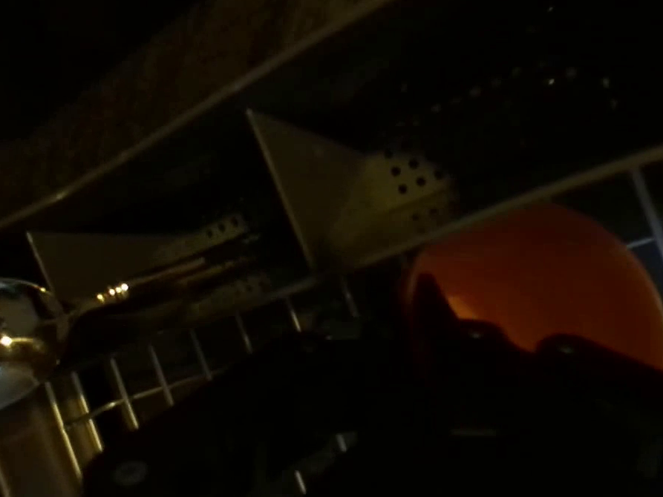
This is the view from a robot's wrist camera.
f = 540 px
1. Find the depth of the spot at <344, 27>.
12.0 centimetres.
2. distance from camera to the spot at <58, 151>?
Looks like 35.3 centimetres.
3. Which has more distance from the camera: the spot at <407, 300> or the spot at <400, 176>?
The spot at <400, 176> is more distant.
